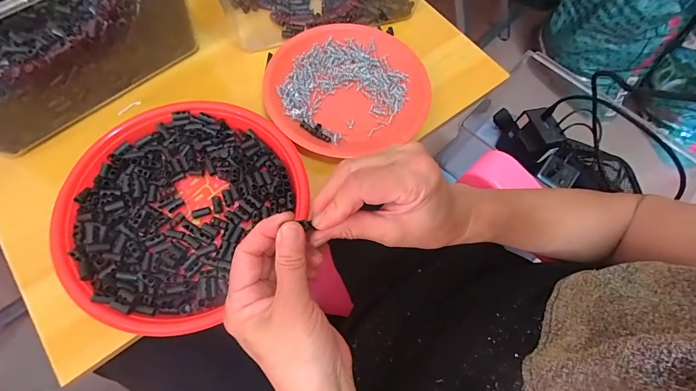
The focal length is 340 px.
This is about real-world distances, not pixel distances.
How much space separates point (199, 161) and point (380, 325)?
10.23 inches

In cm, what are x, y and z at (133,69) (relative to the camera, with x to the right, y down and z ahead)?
(-25.1, -14.7, 39.7)

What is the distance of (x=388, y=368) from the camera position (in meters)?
0.295

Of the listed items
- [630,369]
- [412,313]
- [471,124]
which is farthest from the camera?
[471,124]

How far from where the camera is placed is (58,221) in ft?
1.067

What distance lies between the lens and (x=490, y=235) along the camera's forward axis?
0.920ft

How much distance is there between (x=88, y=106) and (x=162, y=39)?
0.114m

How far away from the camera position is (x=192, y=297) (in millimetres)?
322

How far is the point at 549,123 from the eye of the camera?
554 mm

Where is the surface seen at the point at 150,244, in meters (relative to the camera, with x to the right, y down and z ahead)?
(-0.195, 0.048, 0.336)

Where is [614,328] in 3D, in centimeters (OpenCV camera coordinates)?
(17.5, 8.7, 22.2)

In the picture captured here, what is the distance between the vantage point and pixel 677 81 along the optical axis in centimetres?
84.7

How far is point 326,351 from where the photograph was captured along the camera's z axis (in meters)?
0.212

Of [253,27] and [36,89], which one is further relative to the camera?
[253,27]

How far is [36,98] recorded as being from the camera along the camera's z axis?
1.106 feet

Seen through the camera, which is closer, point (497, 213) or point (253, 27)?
point (497, 213)

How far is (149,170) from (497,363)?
14.51 inches

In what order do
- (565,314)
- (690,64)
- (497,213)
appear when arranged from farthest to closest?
(690,64) > (497,213) > (565,314)

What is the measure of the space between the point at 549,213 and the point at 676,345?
0.142 m

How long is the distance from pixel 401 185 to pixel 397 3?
37.6 cm

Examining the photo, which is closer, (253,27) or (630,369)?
(630,369)

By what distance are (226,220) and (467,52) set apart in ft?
1.296

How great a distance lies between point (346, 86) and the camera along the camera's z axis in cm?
43.3
